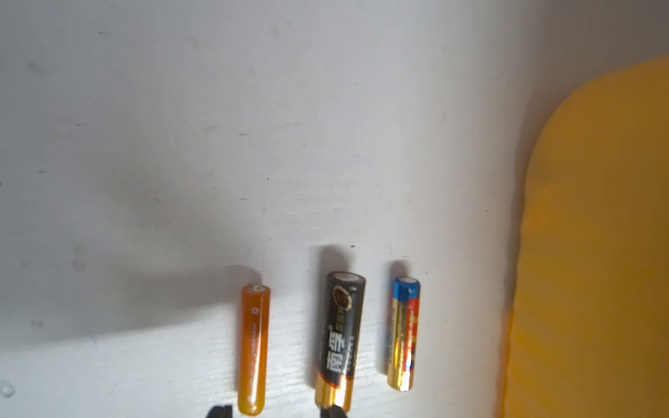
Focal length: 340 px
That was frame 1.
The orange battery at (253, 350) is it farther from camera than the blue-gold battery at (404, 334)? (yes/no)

No

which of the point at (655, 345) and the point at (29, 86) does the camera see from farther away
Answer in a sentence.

The point at (655, 345) is the farther one.

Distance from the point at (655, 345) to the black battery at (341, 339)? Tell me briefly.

approx 8.9 cm

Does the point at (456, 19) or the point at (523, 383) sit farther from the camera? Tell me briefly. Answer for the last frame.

The point at (523, 383), by depth.

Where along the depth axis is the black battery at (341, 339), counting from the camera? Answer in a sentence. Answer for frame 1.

That's 12.0 cm.

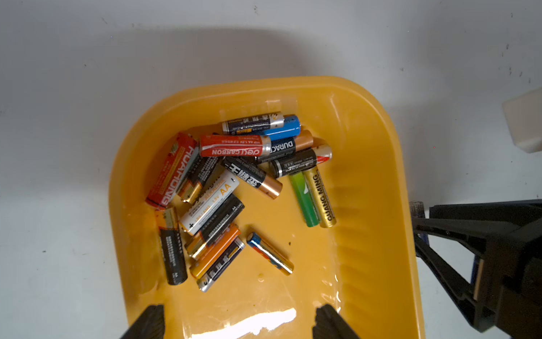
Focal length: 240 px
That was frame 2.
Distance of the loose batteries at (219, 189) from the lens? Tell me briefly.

About 16.2 cm from the camera.

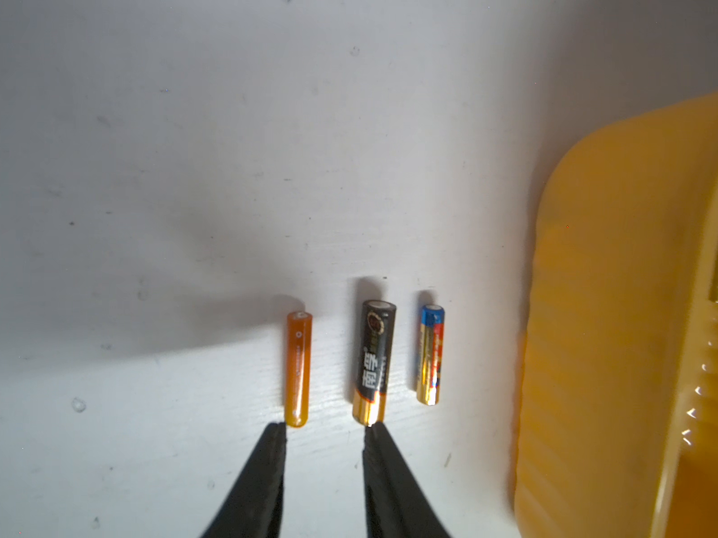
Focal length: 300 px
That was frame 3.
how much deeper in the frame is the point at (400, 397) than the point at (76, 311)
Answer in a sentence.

My estimate is 5.2 cm.

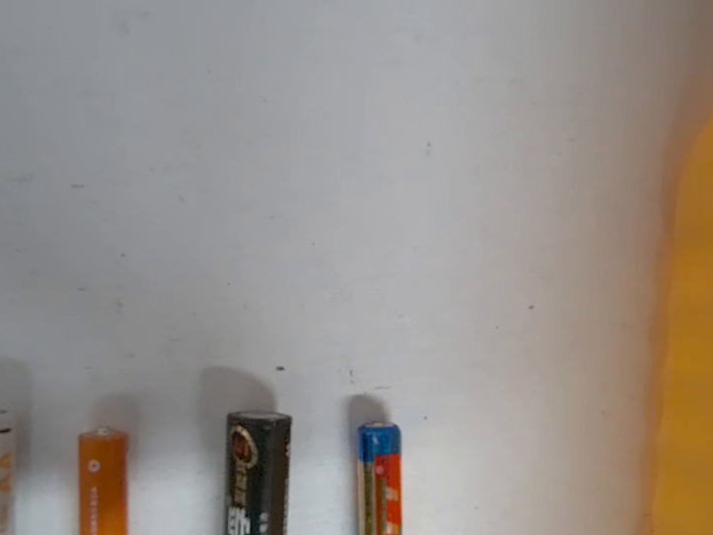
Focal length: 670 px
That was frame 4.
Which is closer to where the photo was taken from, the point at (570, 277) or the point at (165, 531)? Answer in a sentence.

It's the point at (165, 531).

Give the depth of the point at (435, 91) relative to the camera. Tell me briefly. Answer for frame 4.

Close to 16.2 cm.

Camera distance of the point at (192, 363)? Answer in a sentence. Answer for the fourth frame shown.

It's 14.7 cm away.

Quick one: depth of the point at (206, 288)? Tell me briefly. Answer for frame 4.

Looks like 14.9 cm.

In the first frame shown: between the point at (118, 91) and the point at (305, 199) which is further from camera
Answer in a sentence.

My answer is the point at (305, 199).

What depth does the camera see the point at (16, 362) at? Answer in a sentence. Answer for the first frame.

I'd say 9.0 cm.

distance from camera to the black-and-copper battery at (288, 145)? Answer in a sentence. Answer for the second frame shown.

The camera is 18.1 cm from the black-and-copper battery at (288, 145).

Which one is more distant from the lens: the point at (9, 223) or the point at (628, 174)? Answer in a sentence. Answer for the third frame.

It would be the point at (628, 174).

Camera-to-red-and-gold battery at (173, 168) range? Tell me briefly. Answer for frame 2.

Roughly 14.5 cm.

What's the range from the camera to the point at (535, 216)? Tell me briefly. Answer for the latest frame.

Approximately 16.4 cm.

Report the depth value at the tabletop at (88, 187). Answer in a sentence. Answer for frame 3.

It's about 9.1 cm away.

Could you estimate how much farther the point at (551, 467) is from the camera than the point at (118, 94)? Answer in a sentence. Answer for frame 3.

The point at (551, 467) is farther by 6.3 cm.

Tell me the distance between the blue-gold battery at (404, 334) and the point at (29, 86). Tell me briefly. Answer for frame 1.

approx 14.7 cm

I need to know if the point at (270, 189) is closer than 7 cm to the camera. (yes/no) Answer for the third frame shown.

No

